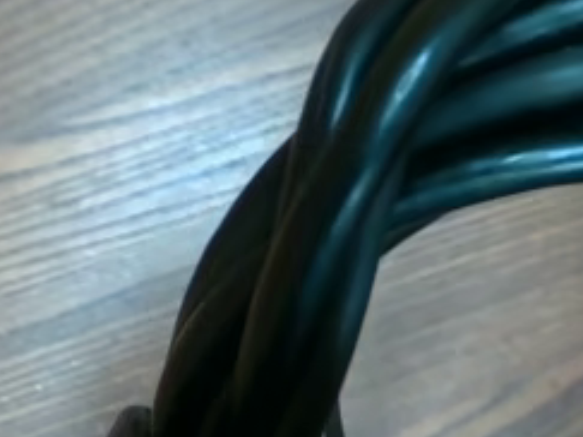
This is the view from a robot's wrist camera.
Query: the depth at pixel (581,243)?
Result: 338 mm.
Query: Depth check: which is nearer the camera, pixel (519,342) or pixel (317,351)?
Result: Pixel (317,351).
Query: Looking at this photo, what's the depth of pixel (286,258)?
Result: 73 mm.
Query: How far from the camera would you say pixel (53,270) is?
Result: 306 mm.
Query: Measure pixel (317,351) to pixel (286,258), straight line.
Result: 9 mm.
